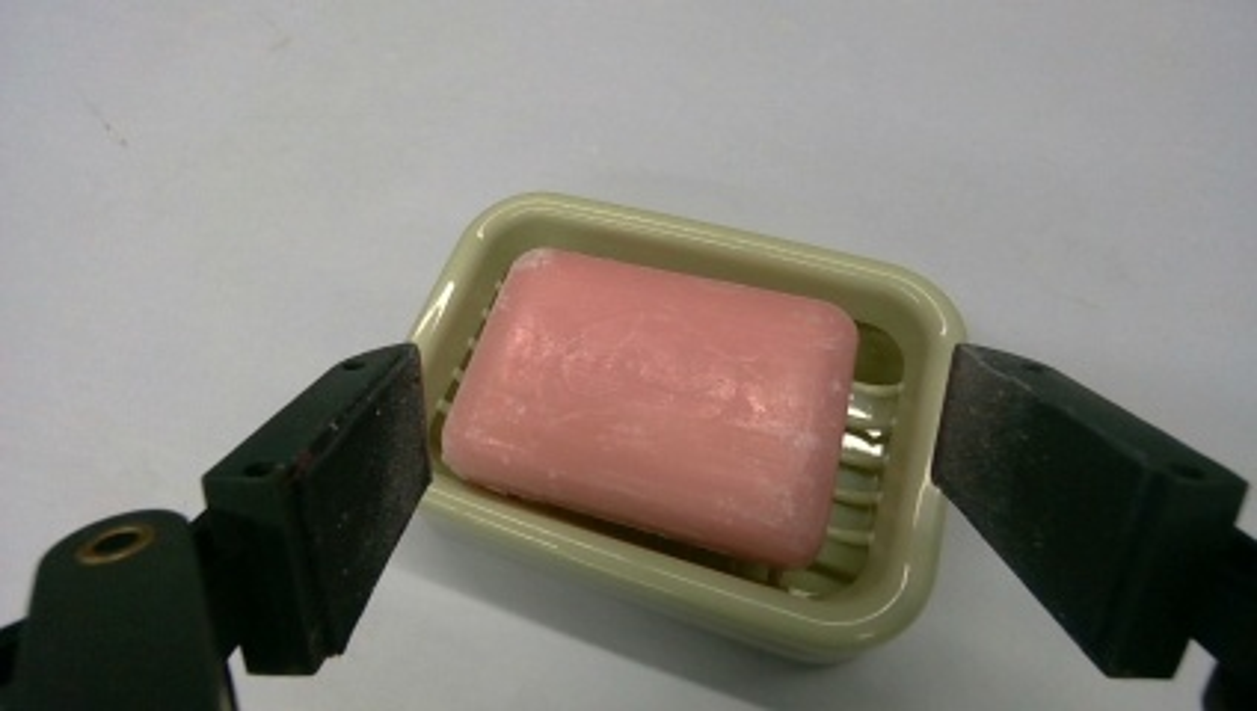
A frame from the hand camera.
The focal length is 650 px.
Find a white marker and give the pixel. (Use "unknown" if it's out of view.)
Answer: unknown
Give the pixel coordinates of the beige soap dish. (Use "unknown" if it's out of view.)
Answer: (x=698, y=591)
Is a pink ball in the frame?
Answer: no
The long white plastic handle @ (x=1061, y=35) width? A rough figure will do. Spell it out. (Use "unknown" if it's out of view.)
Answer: unknown
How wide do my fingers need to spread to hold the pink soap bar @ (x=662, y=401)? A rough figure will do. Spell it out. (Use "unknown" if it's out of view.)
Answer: fifty-two millimetres
